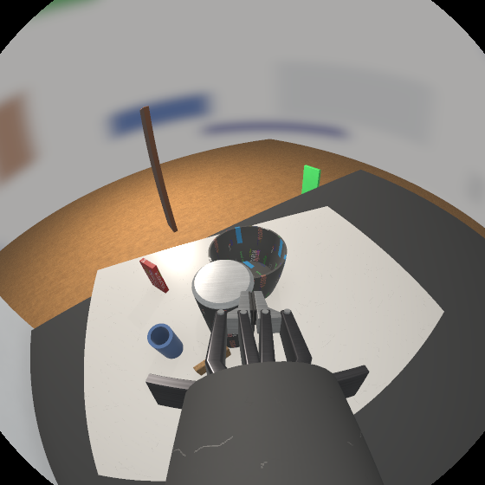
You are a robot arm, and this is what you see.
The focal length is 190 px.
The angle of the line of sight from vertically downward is 50°.
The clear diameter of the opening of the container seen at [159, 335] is 0.028 m.
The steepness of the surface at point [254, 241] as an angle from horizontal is 82°.
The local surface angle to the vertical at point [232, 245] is 8°.
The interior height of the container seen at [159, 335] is 0.044 m.
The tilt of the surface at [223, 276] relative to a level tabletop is 0°.
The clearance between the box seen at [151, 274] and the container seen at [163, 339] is 0.091 m.
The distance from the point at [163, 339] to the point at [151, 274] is 0.113 m.
